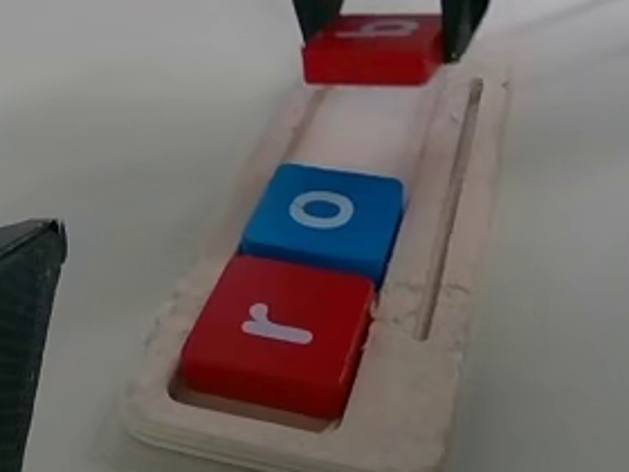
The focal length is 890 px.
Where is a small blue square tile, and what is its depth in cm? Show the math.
Pixel: (326, 219)
Edges: (260, 202), (393, 233)
Span in pixels = √((393 - 260)² + (233 - 202)²) = 137 px
Real span ≈ 2.9 cm
Depth = focal length × real span / span in pixels = 890 × 2.9 / 137 = 18.8 cm
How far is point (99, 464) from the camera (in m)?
0.151
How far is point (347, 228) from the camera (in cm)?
18.0
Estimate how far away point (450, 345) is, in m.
0.159
